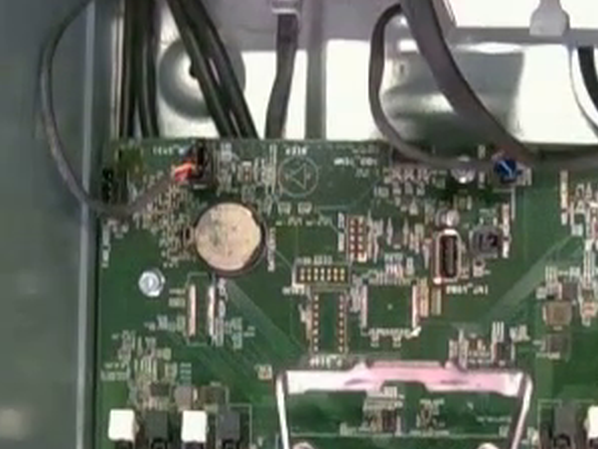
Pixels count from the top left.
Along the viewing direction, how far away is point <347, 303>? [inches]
~9 in.

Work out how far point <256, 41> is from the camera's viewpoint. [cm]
~27 cm.

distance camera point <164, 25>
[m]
~0.27 m.

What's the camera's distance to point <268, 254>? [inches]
~10 in.

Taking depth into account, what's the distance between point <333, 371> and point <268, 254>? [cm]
~4 cm.

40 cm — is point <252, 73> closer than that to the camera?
Yes.

